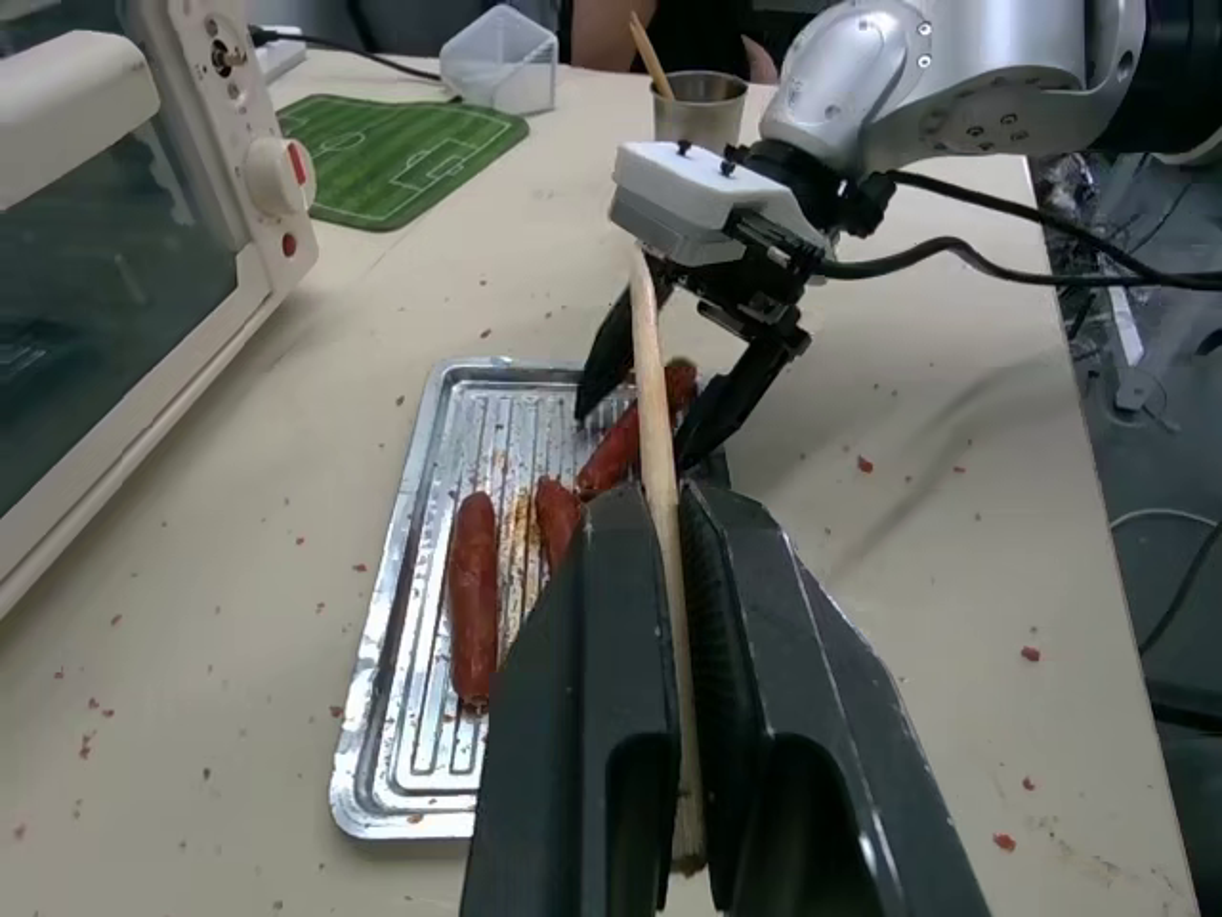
Comparing closeness to the camera, which of these claims is a mistake: the sausage located at (472, 545) is nearer or the wooden skewer located at (646, 352) is nearer?
A: the sausage is nearer B: the wooden skewer is nearer
A

If a person described the metal cup located at (701, 115) as being to the left of the sausage located at (472, 545) here, did they get it right?
A: yes B: no
B

If pixel size alone were used to judge real size, would that method overestimate or underestimate the sausage located at (472, 545) relative to the metal cup located at (701, 115)?
A: overestimate B: underestimate
A

